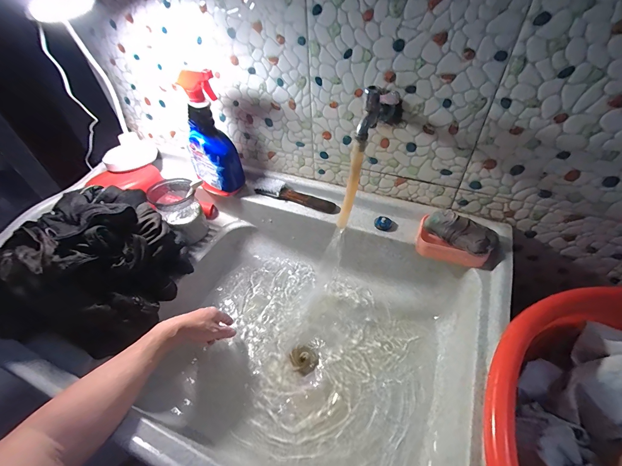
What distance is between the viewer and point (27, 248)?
1.657 ft

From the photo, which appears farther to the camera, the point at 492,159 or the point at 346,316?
the point at 346,316

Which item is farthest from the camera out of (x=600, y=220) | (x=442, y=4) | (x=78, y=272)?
(x=600, y=220)

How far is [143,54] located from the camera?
0.65m

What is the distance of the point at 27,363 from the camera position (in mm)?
473

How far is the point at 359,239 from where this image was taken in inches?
25.73

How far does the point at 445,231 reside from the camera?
0.54 metres

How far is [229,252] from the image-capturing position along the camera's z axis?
76.3 cm

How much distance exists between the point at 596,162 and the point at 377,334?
18.83 inches

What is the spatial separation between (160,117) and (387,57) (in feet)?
2.00

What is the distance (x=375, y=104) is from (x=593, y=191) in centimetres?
37.6

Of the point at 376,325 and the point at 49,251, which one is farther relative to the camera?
the point at 376,325

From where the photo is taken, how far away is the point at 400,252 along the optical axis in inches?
24.84

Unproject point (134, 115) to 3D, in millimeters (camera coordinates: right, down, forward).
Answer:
(-485, -324, 828)

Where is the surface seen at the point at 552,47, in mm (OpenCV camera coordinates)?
(305, -235, 381)

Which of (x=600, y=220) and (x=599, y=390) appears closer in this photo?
(x=599, y=390)

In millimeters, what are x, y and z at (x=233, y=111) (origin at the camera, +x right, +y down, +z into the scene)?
(-169, -266, 661)

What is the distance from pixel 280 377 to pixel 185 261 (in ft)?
1.00

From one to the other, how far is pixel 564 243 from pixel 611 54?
0.33 metres

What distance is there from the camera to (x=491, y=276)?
1.716 feet

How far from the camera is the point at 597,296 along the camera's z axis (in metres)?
0.47

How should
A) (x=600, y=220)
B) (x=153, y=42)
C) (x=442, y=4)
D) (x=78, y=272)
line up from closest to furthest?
(x=442, y=4), (x=78, y=272), (x=600, y=220), (x=153, y=42)

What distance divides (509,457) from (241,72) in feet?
2.31
